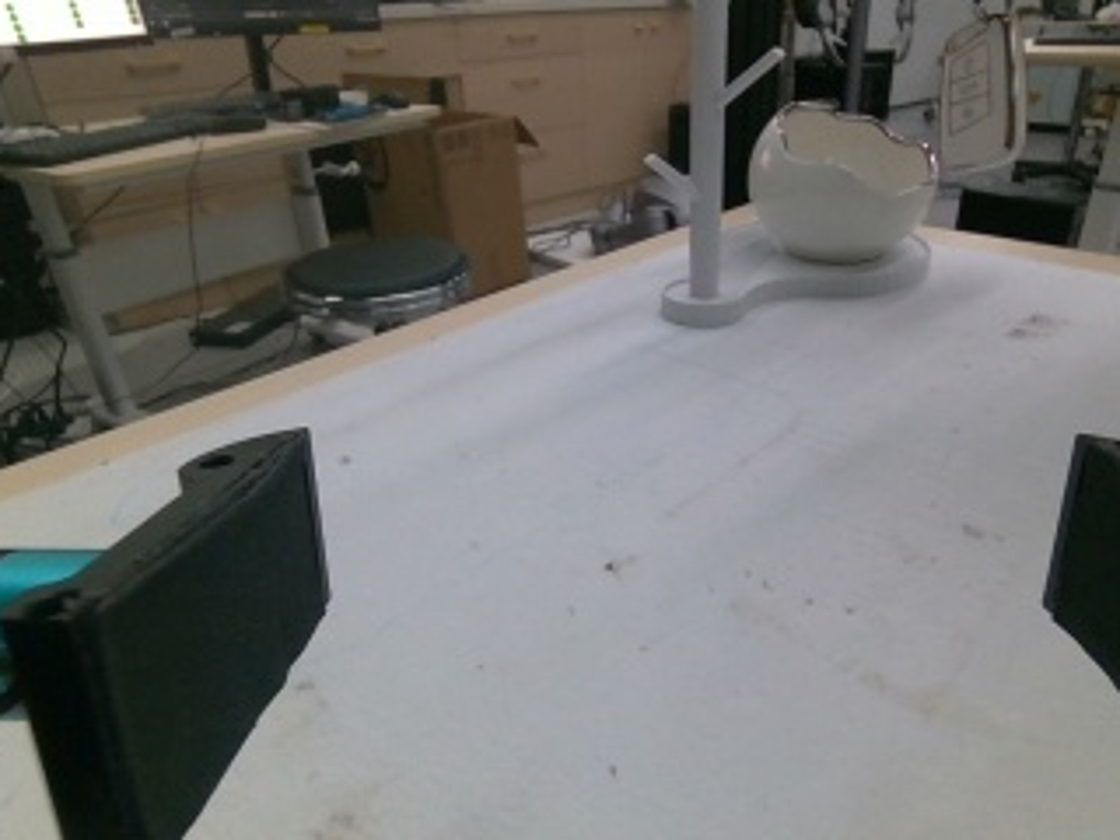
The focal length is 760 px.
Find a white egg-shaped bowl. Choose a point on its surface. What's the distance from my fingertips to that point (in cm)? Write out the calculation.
Where the fingertips would meet: at (673, 470), depth ≈ 11.4 cm
White egg-shaped bowl: at (841, 180), depth ≈ 51.1 cm
Forward = object depth − fingertip depth = 51.1 − 11.4 = 39.7 cm
Right of the fingertips ≈ 14.7 cm
Down from the fingertips ≈ -16.9 cm
Distance = √(forward² + right² + down²) = √(39.7² + 14.7² + (-16.9)²) = 45.6 cm
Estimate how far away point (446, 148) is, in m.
2.123
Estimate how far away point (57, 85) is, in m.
1.951
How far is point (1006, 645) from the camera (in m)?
0.251
